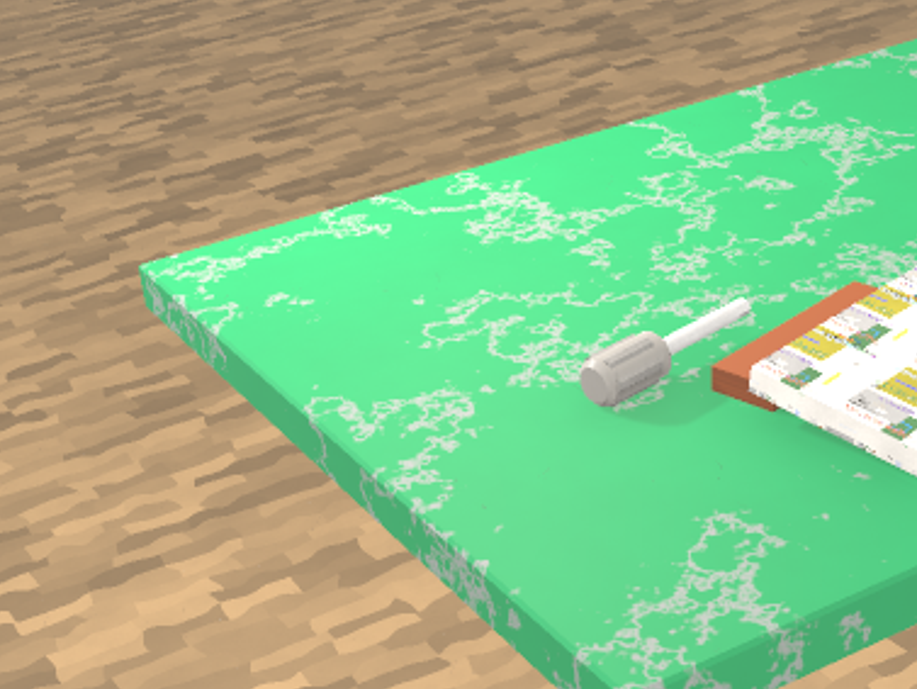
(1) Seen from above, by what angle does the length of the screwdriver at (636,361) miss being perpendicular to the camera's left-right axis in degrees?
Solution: ~51 deg
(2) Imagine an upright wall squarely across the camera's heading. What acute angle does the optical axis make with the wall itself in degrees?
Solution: ~64 deg
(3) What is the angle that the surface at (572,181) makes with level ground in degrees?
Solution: ~0 deg
